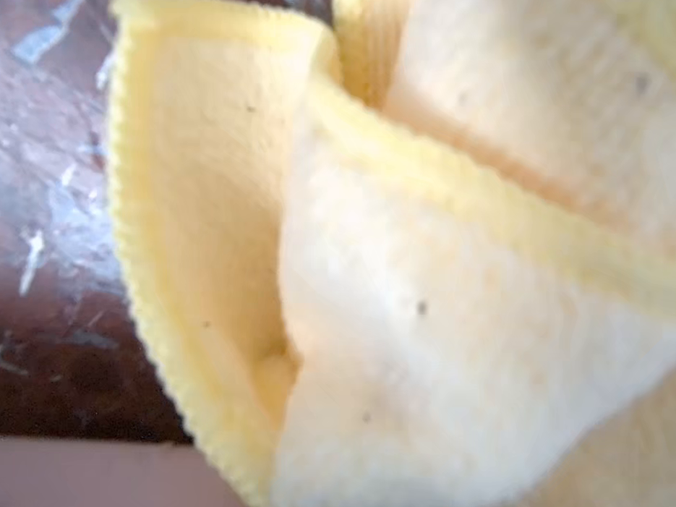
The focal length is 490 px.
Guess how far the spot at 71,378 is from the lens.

10.3 centimetres

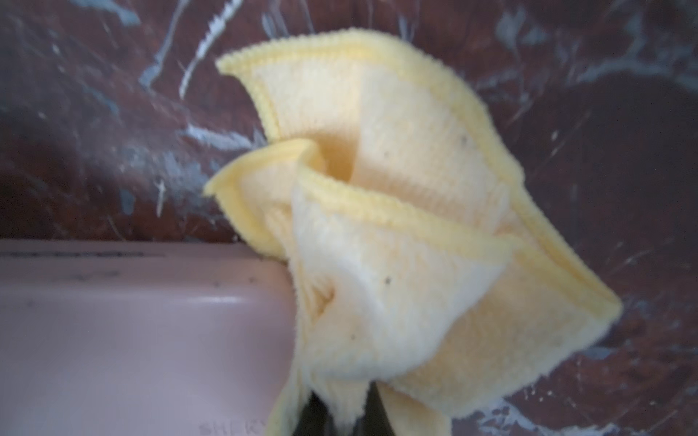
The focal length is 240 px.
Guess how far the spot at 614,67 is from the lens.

7.7 centimetres

